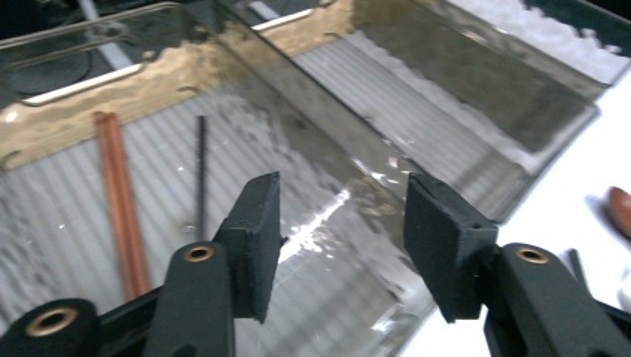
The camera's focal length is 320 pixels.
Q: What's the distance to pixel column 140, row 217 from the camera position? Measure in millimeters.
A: Roughly 211 mm.
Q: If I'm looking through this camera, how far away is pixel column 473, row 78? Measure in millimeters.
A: Roughly 287 mm.
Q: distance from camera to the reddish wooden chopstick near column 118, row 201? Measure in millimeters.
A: Roughly 211 mm.
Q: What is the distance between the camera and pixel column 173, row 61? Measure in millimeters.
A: Roughly 260 mm.
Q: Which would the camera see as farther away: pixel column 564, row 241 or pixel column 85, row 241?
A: Pixel column 564, row 241.
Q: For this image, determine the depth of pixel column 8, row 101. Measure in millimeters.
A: Roughly 205 mm.
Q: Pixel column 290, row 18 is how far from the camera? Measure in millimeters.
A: Roughly 323 mm.
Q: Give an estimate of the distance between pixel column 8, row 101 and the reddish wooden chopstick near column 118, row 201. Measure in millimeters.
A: Roughly 93 mm.
